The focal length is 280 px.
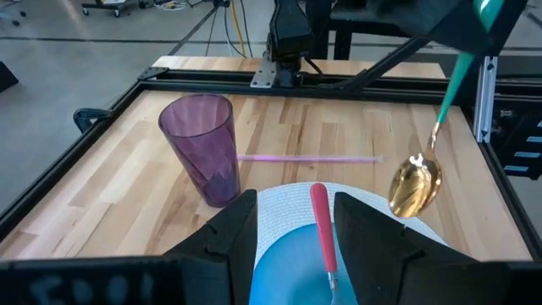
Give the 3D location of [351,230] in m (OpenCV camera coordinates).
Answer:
(0.025, 0.024, 0.087)

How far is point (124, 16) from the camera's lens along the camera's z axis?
3.72 meters

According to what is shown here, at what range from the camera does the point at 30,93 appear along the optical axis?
7.956 ft

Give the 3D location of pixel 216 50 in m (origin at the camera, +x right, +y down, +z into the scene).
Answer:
(-0.579, -1.062, 2.776)

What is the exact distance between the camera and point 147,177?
0.47 metres

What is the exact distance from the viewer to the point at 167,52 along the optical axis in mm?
2837

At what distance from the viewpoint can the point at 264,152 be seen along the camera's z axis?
498mm

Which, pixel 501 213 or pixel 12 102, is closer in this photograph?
pixel 501 213

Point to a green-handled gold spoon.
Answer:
(416, 186)

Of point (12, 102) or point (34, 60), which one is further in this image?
point (34, 60)

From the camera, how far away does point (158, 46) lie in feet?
9.75

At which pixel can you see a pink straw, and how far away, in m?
(309, 158), 0.480 m

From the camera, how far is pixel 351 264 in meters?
0.09

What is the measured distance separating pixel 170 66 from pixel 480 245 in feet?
2.56

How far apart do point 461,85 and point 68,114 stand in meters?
2.58

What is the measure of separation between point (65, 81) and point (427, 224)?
3.16 m

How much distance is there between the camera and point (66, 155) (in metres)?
0.50

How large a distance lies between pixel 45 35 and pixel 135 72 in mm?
1890

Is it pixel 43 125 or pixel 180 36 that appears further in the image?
pixel 180 36
